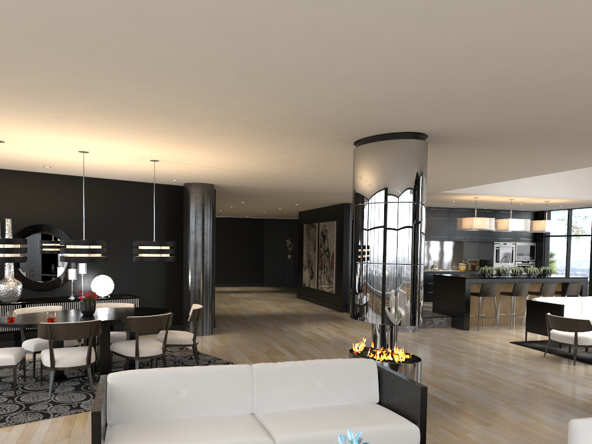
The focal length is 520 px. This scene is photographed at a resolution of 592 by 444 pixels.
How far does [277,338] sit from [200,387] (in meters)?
5.71

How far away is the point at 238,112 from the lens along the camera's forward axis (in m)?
4.38

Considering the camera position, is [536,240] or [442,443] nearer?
[442,443]

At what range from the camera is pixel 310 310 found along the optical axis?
13.2 metres

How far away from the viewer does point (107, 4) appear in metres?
2.49

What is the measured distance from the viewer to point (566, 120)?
4.48 metres

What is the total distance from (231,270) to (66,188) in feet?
39.9

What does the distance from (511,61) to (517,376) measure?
4812 millimetres

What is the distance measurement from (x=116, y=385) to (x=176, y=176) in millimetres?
5557

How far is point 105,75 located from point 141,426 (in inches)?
89.5

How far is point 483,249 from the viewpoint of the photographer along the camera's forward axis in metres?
14.7

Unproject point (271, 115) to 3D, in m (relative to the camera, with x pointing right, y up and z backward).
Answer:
(-0.21, 0.89, -4.45)

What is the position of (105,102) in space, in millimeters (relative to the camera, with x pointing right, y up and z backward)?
(-1479, 922, -4136)

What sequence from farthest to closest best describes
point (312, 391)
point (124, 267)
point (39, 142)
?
point (124, 267) → point (39, 142) → point (312, 391)

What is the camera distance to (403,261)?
4.95 meters

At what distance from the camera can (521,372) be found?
6.82 m

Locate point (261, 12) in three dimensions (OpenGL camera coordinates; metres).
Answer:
(-0.16, 0.98, -2.54)

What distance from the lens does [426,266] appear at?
14.4 metres

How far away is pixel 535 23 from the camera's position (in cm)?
262

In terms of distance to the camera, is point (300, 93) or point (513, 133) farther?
point (513, 133)

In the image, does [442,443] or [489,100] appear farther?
[442,443]

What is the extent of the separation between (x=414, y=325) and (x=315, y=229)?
1000 cm

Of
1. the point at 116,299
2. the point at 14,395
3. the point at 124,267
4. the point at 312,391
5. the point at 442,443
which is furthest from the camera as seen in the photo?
the point at 124,267
